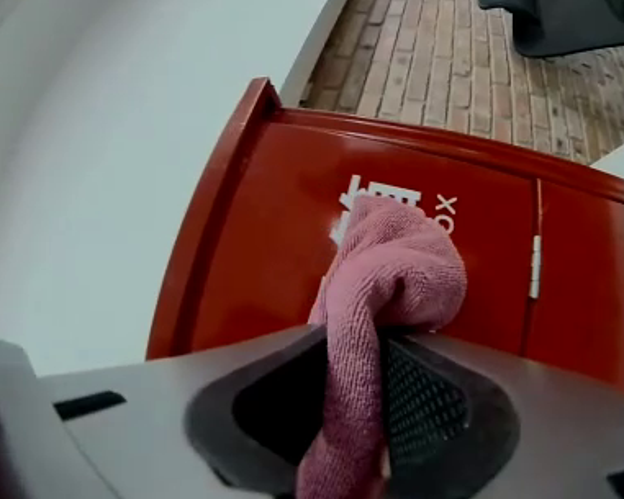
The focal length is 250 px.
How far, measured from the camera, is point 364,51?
1.827 feet

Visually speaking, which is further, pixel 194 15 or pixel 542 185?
pixel 194 15

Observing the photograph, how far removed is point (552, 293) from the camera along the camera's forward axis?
0.337ft

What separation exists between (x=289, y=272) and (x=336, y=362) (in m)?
0.057

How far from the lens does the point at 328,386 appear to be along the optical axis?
3.79 inches

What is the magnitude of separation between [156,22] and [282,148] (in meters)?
1.059

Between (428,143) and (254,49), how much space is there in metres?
0.590

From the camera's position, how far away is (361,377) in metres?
0.093

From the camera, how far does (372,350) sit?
0.315 feet

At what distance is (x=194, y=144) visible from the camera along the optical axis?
1.592ft

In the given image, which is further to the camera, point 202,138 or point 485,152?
point 202,138

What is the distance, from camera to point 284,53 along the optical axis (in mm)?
464

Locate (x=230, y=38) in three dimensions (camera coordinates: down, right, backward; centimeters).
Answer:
(-54.4, -24.8, -51.4)

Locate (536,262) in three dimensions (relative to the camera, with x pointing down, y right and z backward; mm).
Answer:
(14, 124, -107)

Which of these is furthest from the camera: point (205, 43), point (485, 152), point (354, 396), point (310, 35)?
point (205, 43)

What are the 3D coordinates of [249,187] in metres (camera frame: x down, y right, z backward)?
(-0.038, -0.039, -0.152)

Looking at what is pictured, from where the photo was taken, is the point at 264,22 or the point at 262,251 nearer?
the point at 262,251

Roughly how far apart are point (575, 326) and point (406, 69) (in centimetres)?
69.1

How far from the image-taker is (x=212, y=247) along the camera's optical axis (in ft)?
0.494

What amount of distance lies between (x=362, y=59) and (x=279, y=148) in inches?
24.93

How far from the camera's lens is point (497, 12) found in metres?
0.452

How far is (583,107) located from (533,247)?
2.586ft

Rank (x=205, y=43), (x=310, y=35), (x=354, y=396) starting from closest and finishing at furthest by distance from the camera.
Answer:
1. (x=354, y=396)
2. (x=310, y=35)
3. (x=205, y=43)
